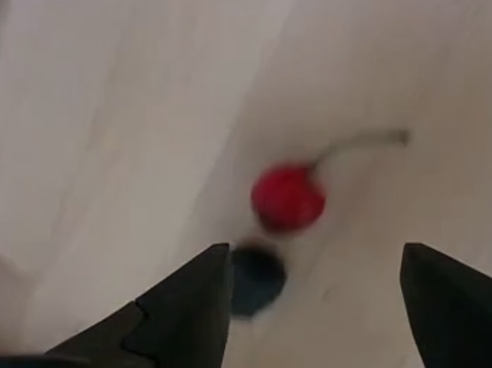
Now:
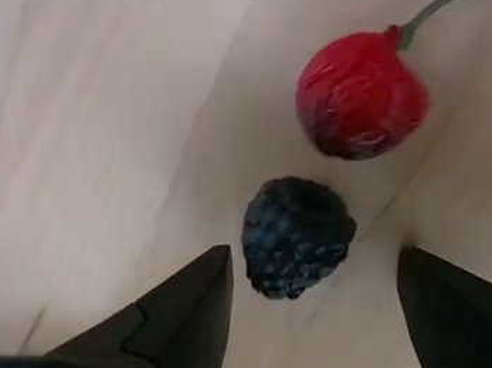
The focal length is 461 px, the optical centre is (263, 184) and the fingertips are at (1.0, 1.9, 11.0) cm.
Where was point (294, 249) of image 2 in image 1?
[244, 284]
